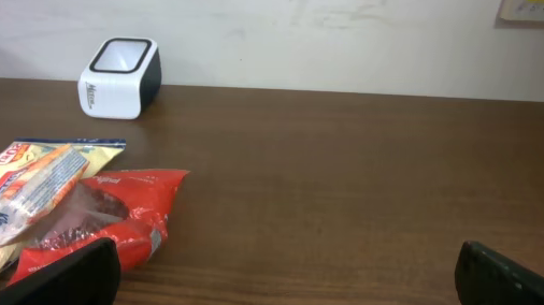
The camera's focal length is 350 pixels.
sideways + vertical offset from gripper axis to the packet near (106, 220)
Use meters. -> It's 0.143 m to the left and 0.108 m down.
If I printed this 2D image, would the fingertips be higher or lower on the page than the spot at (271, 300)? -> The fingertips are higher in the 2D image.
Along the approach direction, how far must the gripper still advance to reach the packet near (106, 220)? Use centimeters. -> 14.7 cm in the pointing direction.
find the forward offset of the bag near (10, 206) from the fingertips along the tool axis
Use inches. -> I'd say 6.6 in.
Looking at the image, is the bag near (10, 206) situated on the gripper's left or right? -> Left.
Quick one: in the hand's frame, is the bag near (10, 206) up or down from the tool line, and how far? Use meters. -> The up/down move of the end effector in its own frame that lines it up with the bag near (10, 206) is 0.110 m down.
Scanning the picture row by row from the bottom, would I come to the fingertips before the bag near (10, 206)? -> Yes.
